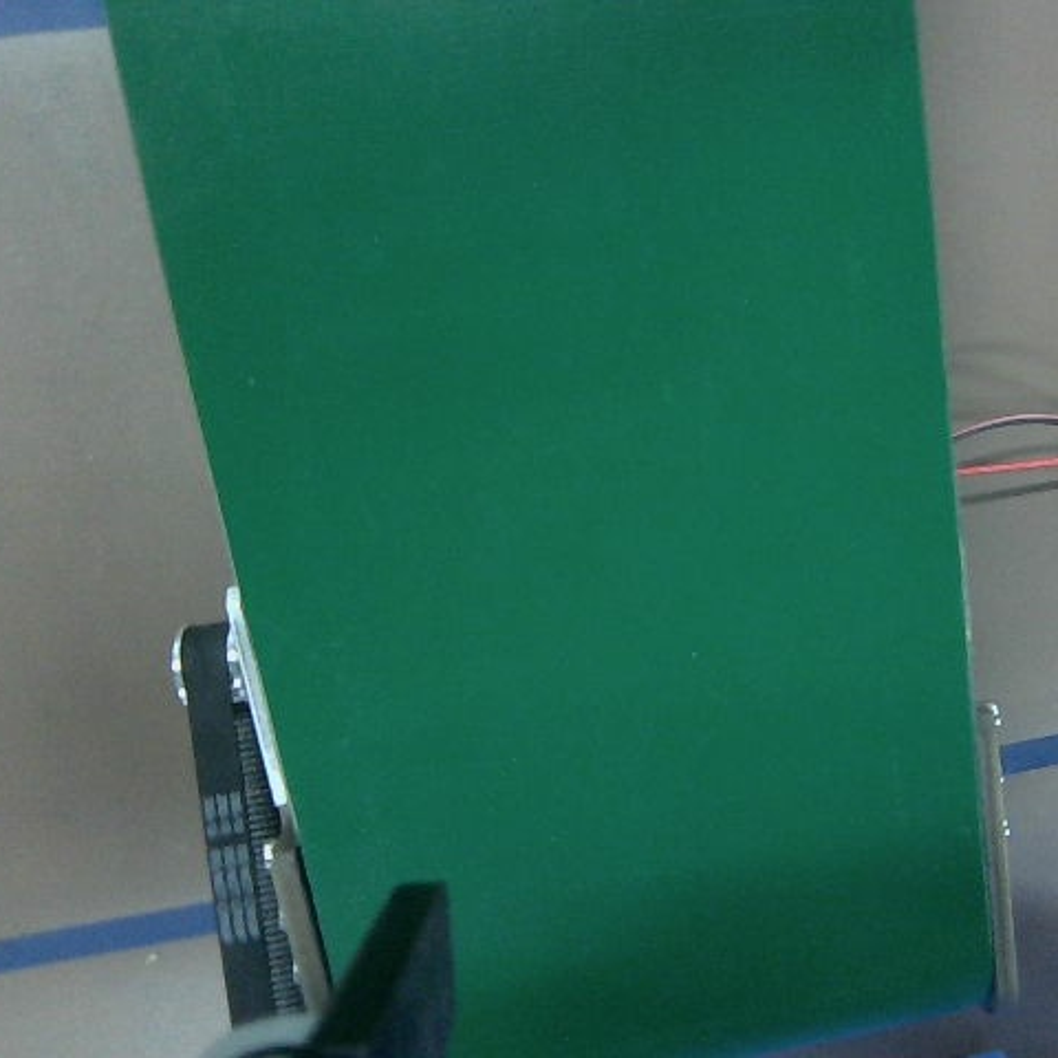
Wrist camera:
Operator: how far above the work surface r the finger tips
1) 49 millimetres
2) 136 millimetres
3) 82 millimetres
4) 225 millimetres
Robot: 2
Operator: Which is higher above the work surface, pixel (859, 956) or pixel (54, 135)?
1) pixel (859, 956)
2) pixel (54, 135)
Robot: 1
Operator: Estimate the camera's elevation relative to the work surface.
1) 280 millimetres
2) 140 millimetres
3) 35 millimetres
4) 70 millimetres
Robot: 1
